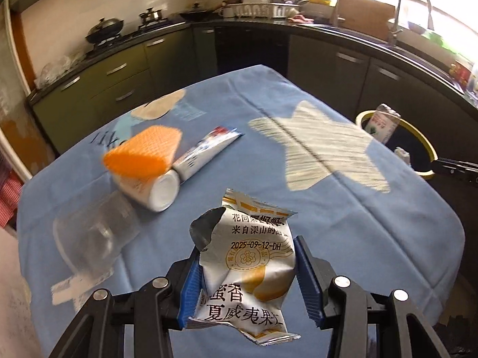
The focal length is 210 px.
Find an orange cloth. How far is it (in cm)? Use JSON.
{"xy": [141, 152], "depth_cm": 16.9}
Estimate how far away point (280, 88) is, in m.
0.393
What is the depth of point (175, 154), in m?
0.279
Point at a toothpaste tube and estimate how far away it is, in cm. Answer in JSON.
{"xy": [198, 154], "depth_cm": 23.8}
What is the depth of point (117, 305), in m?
0.062
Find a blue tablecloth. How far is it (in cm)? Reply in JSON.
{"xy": [350, 223], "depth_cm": 20.4}
